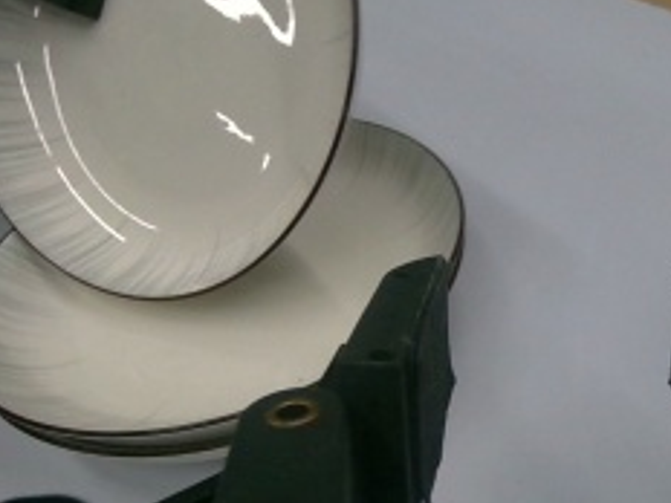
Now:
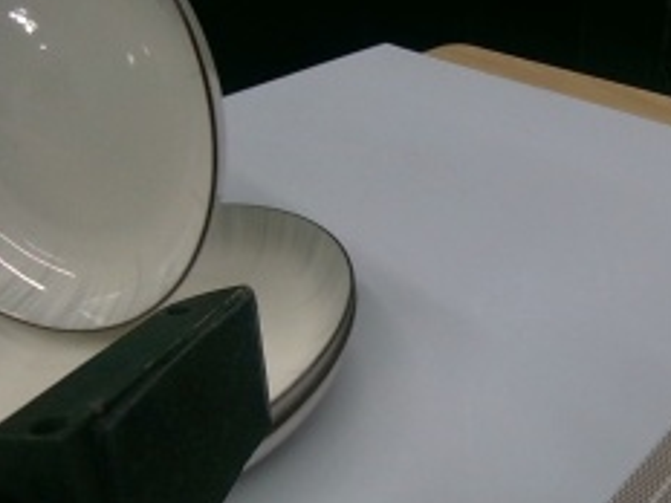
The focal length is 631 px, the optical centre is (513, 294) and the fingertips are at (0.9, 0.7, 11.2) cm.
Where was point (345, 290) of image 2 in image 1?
[454, 222]
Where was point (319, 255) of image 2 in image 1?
[424, 181]
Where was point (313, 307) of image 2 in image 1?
[415, 237]
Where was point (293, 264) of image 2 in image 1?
[393, 188]
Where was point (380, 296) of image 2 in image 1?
[482, 227]
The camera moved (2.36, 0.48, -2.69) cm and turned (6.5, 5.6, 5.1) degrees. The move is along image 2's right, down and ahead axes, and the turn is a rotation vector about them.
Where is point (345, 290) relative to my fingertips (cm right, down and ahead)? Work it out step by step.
Same point in image 1: (454, 222)
Lens distortion: small
With the camera's turn undone = (454, 222) rotated by (-6.5, -5.6, -5.1) degrees = (389, 302)
Shift in x = 389 - 345 = 44 px
Pixels from centre = 389 - 513 = -124 px
Depth = (focal length * move right - pixels from centre * move ahead) / shift = (631 * 2.36 - (-124) * (-2.69)) / 44 = (1489.16 - 333.56) / 44 = 1155.6 / 44 = 26.3 cm
Right of the camera = (x - centre x) * depth / focal length = (345 - 513) * 26.3 / 631 = -7.0 cm
Down from the camera = (y - centre y) * depth / focal length = (290 - 294) * 26.3 / 631 = -0.2 cm
Offset = (right, down, depth) - fingertips = (-7.0, -0.2, 26.3) - (0.9, 0.7, 11.2) = (-7.9, -0.9, 15.1) cm
If I closed now, would that point be between the fingertips? no
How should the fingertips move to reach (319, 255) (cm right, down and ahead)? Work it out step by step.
Same point in image 1: (424, 181)
Lens distortion: small
With the camera's turn undone = (424, 181) rotated by (-6.5, -5.6, -5.1) degrees = (355, 263)
Shift in x = 355 - 319 = 36 px
Pixels from centre = 355 - 513 = -158 px
Depth = (focal length * move right - pixels from centre * move ahead) / shift = (631 * 2.36 - (-158) * (-2.69)) / 36 = (1489.16 - 425.02) / 36 = 1064.14 / 36 = 29.6 cm
Right of the camera = (x - centre x) * depth / focal length = (319 - 513) * 29.6 / 631 = -9.1 cm
Down from the camera = (y - centre y) * depth / focal length = (255 - 294) * 29.6 / 631 = -1.8 cm
Offset = (right, down, depth) - fingertips = (-9.1, -1.8, 29.6) - (0.9, 0.7, 11.2) = (-10.0, -2.5, 18.4) cm
If I closed now, would that point be between the fingertips? no
